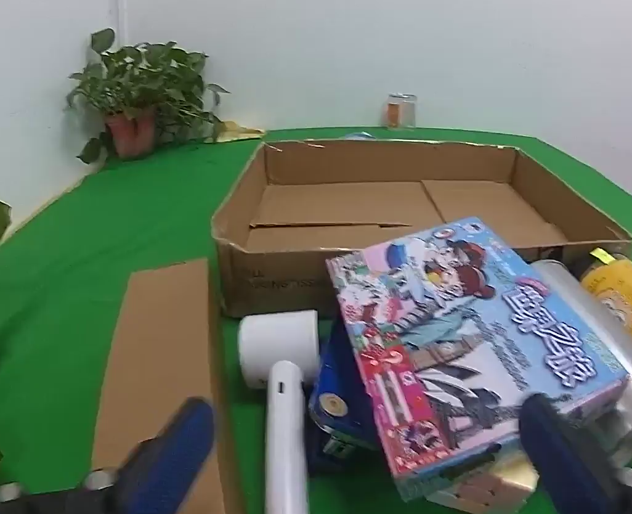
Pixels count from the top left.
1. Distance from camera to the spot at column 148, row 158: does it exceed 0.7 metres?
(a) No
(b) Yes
b
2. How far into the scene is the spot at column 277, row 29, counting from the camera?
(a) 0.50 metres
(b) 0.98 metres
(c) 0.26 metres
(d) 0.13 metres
b
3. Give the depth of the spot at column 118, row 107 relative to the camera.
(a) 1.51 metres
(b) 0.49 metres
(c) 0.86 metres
c
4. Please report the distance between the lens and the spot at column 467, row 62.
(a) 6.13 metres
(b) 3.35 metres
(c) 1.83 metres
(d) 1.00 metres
d
